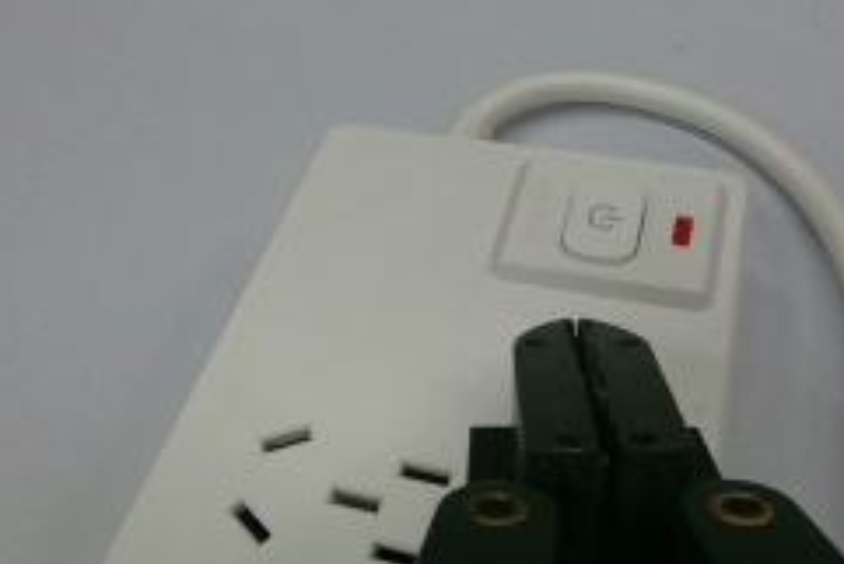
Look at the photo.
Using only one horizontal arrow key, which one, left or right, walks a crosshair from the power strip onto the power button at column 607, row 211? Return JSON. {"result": "right"}
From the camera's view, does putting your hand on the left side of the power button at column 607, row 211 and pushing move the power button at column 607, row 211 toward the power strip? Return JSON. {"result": "no"}
